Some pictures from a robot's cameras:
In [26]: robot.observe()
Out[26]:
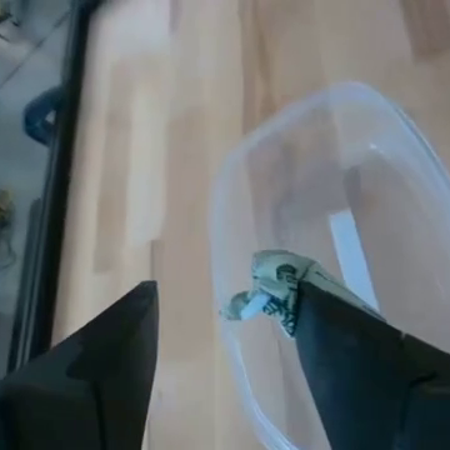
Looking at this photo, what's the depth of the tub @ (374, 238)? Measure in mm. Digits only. 180
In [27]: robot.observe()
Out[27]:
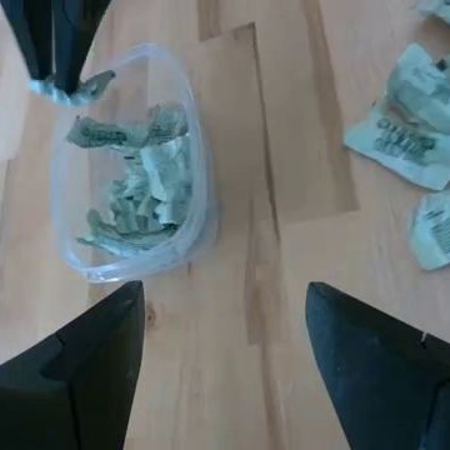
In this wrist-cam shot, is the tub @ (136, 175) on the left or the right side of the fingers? left
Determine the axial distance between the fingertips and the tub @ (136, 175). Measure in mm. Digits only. 127
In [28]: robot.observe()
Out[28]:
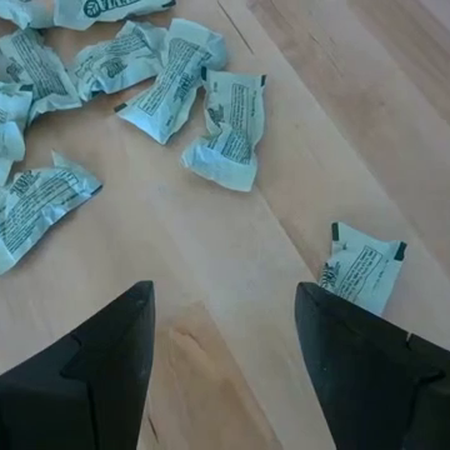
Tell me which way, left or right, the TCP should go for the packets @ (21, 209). left
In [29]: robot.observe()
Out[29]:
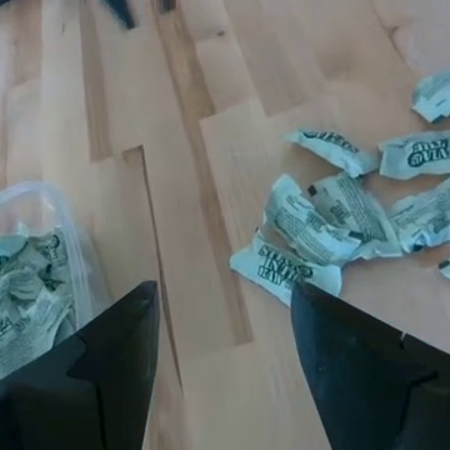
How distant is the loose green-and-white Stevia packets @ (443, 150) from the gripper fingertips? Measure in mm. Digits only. 164
